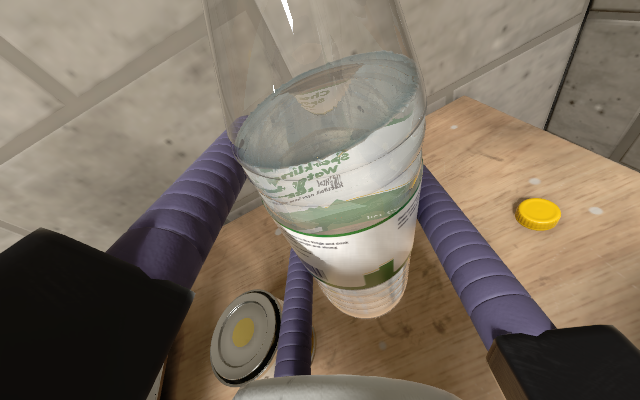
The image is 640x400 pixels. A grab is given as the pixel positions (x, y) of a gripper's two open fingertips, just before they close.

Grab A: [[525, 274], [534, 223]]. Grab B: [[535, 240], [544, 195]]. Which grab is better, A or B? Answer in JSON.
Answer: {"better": "B", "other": "finger_hits_object"}

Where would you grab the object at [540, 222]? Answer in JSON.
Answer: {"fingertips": [[502, 206], [574, 227]]}

